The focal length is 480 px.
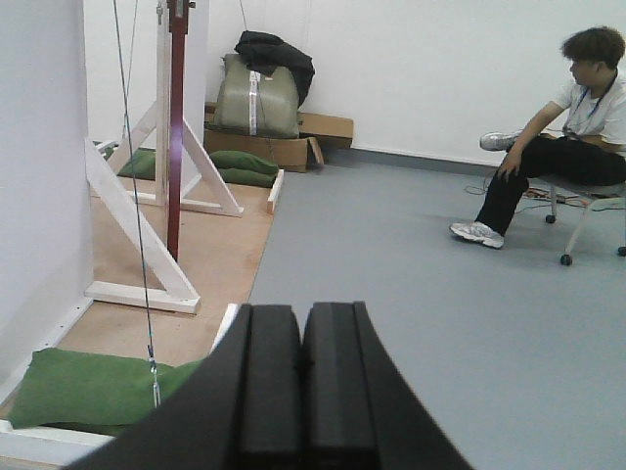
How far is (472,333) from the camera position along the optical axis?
1.859 m

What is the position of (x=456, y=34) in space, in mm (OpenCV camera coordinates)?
(1168, -1366, 3695)

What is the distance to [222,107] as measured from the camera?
343.4 centimetres

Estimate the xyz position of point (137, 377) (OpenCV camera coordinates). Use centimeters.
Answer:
(-39.0, 38.5, 115.1)

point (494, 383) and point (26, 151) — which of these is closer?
point (26, 151)

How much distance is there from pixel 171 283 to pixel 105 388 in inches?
24.75

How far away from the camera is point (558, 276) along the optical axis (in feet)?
7.982

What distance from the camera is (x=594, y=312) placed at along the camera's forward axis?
6.986ft

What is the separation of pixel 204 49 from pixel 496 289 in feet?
6.894

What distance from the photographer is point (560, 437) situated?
140.0 cm

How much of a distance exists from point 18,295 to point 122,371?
375 mm

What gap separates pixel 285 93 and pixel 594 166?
78.97 inches

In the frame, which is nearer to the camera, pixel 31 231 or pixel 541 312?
pixel 31 231

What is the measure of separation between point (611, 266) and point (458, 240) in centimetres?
80.9

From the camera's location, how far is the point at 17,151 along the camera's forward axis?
1.187 metres

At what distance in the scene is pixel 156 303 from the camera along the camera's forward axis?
5.556ft

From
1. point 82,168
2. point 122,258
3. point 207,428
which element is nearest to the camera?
point 207,428

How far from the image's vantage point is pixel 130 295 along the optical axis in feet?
5.639

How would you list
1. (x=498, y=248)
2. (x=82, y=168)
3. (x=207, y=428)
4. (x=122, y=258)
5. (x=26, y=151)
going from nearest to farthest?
1. (x=207, y=428)
2. (x=26, y=151)
3. (x=82, y=168)
4. (x=122, y=258)
5. (x=498, y=248)

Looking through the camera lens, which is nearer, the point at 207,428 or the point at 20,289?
the point at 207,428

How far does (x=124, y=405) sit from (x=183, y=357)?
398 millimetres

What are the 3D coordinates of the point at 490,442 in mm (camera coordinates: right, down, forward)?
(520, 630, 1350)

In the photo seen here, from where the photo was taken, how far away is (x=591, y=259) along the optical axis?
268.3 cm
